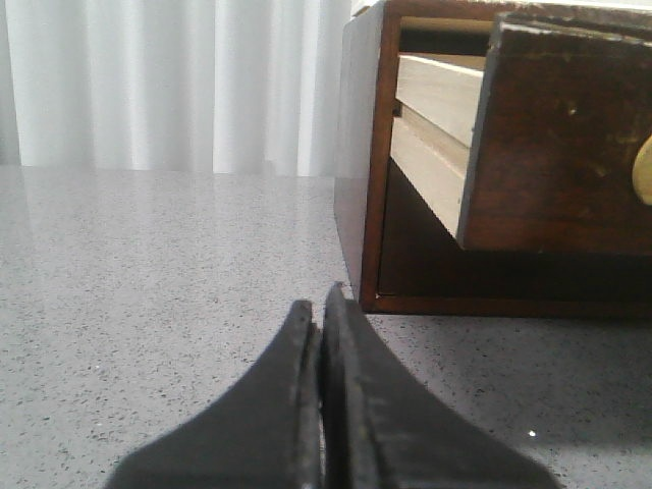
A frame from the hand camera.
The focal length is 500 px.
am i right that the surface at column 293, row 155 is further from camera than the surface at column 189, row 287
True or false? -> True
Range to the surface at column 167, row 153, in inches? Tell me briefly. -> It's roughly 29.6 in from the lens.
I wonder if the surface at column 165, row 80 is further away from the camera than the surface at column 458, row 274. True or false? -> True
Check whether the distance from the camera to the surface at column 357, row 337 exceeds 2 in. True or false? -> True
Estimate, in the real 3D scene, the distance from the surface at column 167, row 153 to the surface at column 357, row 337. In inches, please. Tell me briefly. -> I'd say 27.9 in.
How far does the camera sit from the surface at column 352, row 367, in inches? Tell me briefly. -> 3.4 in.
